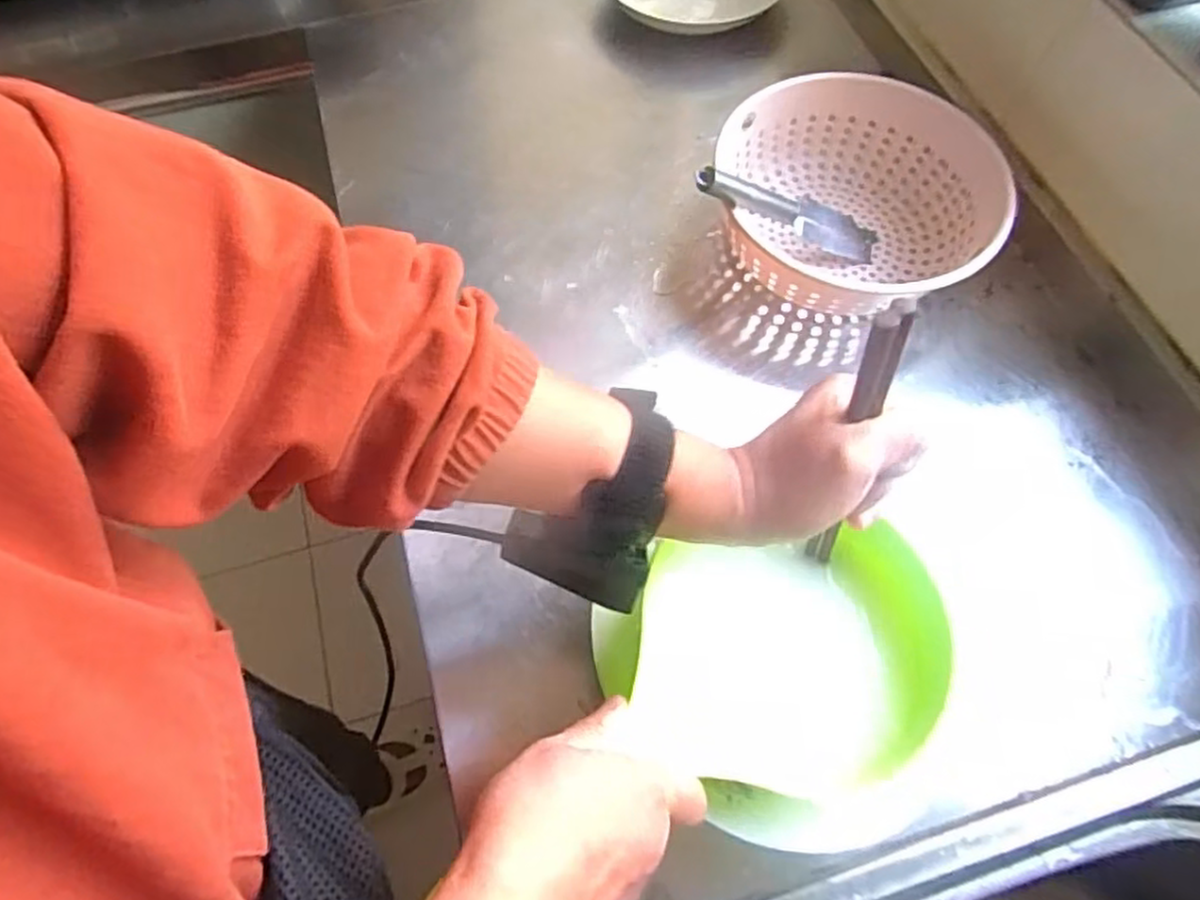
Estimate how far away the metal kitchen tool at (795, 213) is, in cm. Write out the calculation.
Edge pixels: (697, 172), (872, 251)
True size across the view ≈ 14.1 cm
Size in pixels = √((872 − 697)² + (251 − 172)²) = 192 px
Focal length ≈ 720 px
Depth = focal length × true size ÷ size in pixels = 720 × 14.1 ÷ 192 = 52.9 cm
